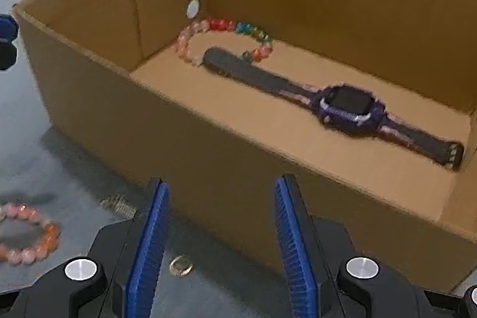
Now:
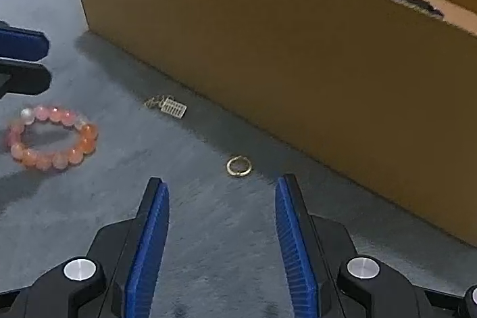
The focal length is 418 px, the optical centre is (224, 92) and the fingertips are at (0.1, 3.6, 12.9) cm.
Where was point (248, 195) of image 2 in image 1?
[189, 290]
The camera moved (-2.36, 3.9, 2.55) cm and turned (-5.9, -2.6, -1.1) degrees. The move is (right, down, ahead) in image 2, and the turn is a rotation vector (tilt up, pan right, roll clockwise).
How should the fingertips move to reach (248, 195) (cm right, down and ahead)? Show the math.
Match in image 1: (189, 290)
Lens distortion: too large to triangulate
Depth ≈ 20.4 cm
Right of the camera = (x − centre x) × depth / focal length = (248 − 224) × 20.4 / 418 = 1.2 cm
Down from the camera = (y − centre y) × depth / focal length = (195 − 92) × 20.4 / 418 = 5.0 cm
Offset = (right, down, depth) − fingertips = (1.2, 5.0, 20.4) − (0.1, 3.6, 12.9) = (1.1, 1.4, 7.5) cm
Between the fingers? no
